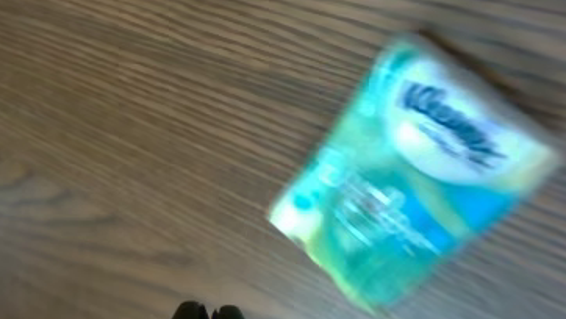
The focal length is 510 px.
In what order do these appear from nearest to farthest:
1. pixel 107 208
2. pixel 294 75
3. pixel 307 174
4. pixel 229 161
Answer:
pixel 307 174, pixel 294 75, pixel 229 161, pixel 107 208

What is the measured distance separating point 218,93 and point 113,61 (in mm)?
58

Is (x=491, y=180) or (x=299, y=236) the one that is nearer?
(x=491, y=180)

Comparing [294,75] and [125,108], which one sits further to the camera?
[125,108]

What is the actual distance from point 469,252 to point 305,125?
0.229ft

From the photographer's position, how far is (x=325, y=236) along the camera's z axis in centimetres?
16.5

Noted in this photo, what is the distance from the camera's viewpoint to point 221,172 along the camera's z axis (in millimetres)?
213

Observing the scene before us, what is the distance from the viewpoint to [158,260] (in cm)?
24.1

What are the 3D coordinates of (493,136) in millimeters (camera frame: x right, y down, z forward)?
(54, -6, 140)

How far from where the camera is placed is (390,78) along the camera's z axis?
148 millimetres

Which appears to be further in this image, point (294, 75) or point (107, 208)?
point (107, 208)

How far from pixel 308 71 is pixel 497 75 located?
61 millimetres

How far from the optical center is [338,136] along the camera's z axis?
158mm

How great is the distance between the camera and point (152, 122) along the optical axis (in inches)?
8.77

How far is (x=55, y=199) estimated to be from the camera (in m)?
0.264

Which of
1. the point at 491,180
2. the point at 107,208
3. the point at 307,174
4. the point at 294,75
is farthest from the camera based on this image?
the point at 107,208

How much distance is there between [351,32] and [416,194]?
0.061m

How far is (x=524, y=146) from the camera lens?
0.138 metres

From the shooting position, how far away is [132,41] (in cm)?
21.6

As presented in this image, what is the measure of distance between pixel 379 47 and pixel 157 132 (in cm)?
10.4

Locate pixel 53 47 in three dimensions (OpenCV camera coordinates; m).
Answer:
(-0.114, -0.056, 0.238)

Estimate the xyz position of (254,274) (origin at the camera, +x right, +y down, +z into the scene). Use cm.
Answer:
(-1.3, 4.9, 21.9)

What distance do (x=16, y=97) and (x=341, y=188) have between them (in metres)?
0.195
